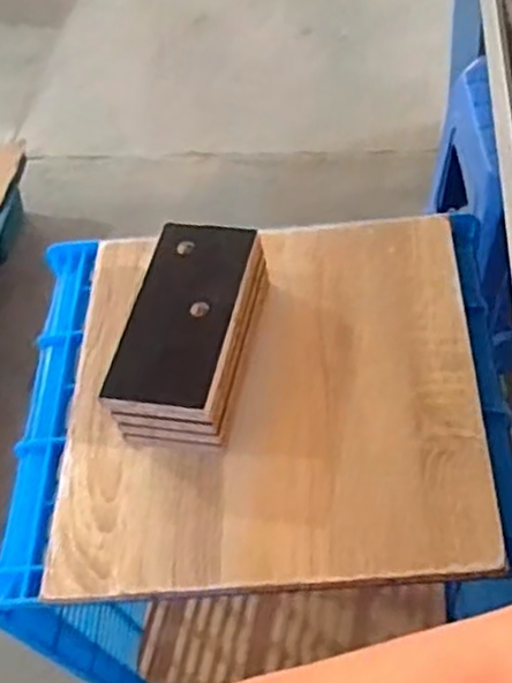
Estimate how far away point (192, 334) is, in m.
0.646
